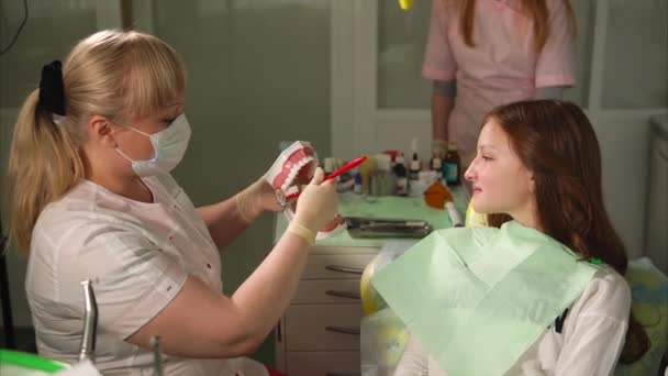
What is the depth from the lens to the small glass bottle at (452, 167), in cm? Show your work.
Edges: (451, 144), (451, 186)
Actual size across the view ≈ 13.1 cm
Size in the image = 186 - 144 = 42 px
Focal length ≈ 750 px
Depth = focal length × actual size / size in the image = 750 × 13.1 / 42 = 233.9 cm
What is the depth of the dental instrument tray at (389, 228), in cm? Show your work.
Edges: (346, 226), (433, 229)
Actual size across the view ≈ 23.0 cm
Size in the image = √((433 - 346)² + (229 - 226)²) = 87 px
Depth = focal length × actual size / size in the image = 750 × 23.0 / 87 = 198.3 cm
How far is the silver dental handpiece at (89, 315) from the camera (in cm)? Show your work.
Edges: (90, 279), (88, 360)
Actual size across the view ≈ 9.0 cm
Size in the image = √((90 - 88)² + (360 - 279)²) = 81 px
Depth = focal length × actual size / size in the image = 750 × 9.0 / 81 = 83.3 cm
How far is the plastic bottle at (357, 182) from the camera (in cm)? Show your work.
Edges: (358, 171), (358, 194)
Actual size across the view ≈ 7.1 cm
Size in the image = 194 - 171 = 23 px
Depth = focal length × actual size / size in the image = 750 × 7.1 / 23 = 231.5 cm
